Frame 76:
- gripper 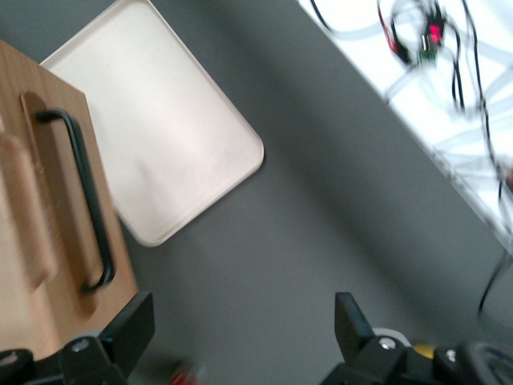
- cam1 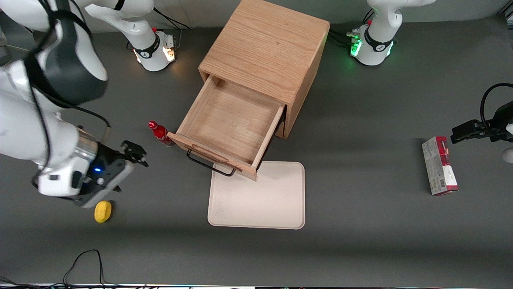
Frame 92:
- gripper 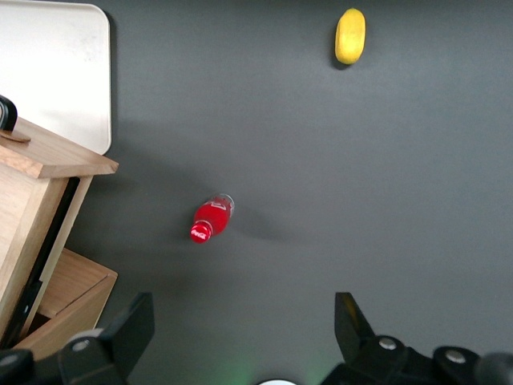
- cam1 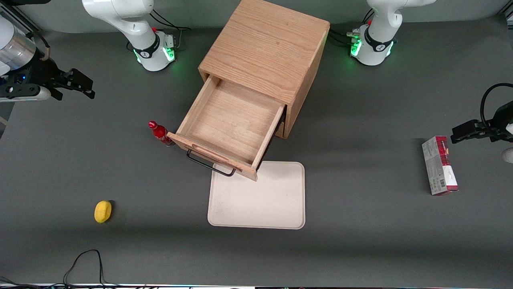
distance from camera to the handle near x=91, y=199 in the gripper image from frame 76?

12.2in

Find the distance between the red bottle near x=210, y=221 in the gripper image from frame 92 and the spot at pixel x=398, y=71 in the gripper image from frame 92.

16.9in

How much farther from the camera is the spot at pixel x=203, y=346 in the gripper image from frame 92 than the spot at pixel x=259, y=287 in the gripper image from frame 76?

4.6in

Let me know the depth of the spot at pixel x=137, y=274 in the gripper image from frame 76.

21.3in

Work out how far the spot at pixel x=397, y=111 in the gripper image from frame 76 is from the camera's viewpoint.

20.7in

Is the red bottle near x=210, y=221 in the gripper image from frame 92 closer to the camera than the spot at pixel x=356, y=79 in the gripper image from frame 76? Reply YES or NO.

YES

